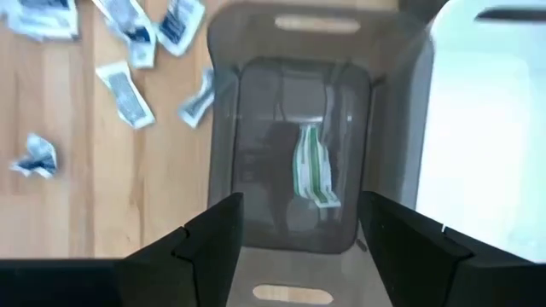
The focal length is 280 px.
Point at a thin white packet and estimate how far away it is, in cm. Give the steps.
Position in the image: (194, 107)
Edges: (185, 121), (214, 78)
Apparent size = √((214 − 185)² + (121 − 78)²) = 52 px
Real size ≈ 4.7 cm
Distance from the camera = focal length × real size ÷ apparent size = 280 × 4.7 ÷ 52 = 25.3 cm
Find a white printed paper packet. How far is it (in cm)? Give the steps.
Position in the image: (311, 170)
Edges: (300, 128), (320, 207)
Apparent size = √((320 − 300)² + (207 − 128)²) = 81 px
Real size ≈ 7.3 cm
Distance from the camera = focal length × real size ÷ apparent size = 280 × 7.3 ÷ 81 = 25.2 cm
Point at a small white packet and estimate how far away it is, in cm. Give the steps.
Position in the image: (135, 113)
Edges: (110, 65), (141, 127)
Apparent size = √((141 − 110)² + (127 − 65)²) = 69 px
Real size ≈ 6.1 cm
Distance from the camera = focal length × real size ÷ apparent size = 280 × 6.1 ÷ 69 = 24.8 cm
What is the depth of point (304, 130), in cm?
24.6
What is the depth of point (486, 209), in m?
0.25
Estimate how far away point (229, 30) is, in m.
0.19
